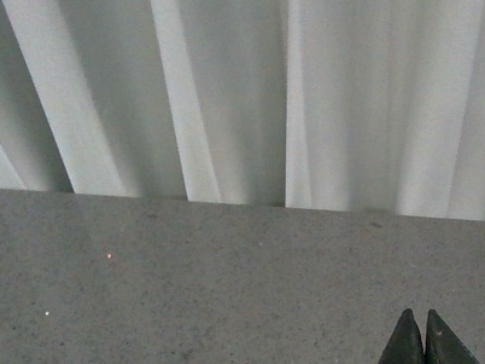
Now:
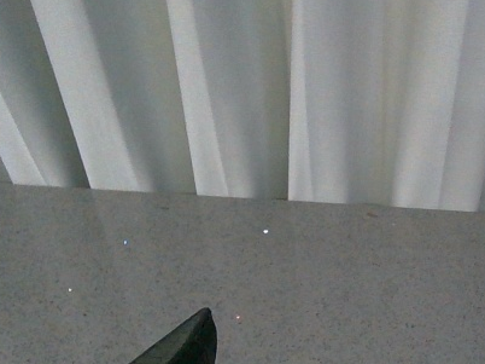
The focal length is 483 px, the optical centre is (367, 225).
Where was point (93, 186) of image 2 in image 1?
[77, 191]
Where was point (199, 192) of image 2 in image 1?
[190, 198]
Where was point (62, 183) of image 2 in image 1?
[43, 187]
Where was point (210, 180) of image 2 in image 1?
[201, 185]
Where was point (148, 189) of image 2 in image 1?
[136, 194]
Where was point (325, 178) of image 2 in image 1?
[325, 183]
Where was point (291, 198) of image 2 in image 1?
[288, 205]
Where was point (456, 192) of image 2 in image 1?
[466, 200]
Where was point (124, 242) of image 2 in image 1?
[108, 256]
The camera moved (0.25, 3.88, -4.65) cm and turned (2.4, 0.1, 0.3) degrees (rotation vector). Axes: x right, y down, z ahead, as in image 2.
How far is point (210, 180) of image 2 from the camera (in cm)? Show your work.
Same point in image 1: (201, 185)
Lens distortion: small
Without the rotation = (201, 185) rotated by (-2.4, -0.1, -0.3) degrees = (200, 206)
Disparity in y = 206 - 180 = 26 px
Pixels from centre = 206 - 225 = -19 px
Depth = (focal length · move down - pixels from centre · move ahead) / disparity = (483 · 3.88 - (-19) · (-4.65)) / 26 = (1874.04 - 88.35) / 26 = 1785.69 / 26 = 68.7 cm
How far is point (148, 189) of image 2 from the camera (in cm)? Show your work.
Same point in image 1: (136, 194)
Lens distortion: small
Without the rotation = (136, 194) rotated by (-2.4, -0.1, -0.3) degrees = (135, 215)
Disparity in y = 215 - 189 = 26 px
Pixels from centre = 215 - 225 = -10 px
Depth = (focal length · move down - pixels from centre · move ahead) / disparity = (483 · 3.88 - (-10) · (-4.65)) / 26 = (1874.04 - 46.5) / 26 = 1827.54 / 26 = 70.3 cm
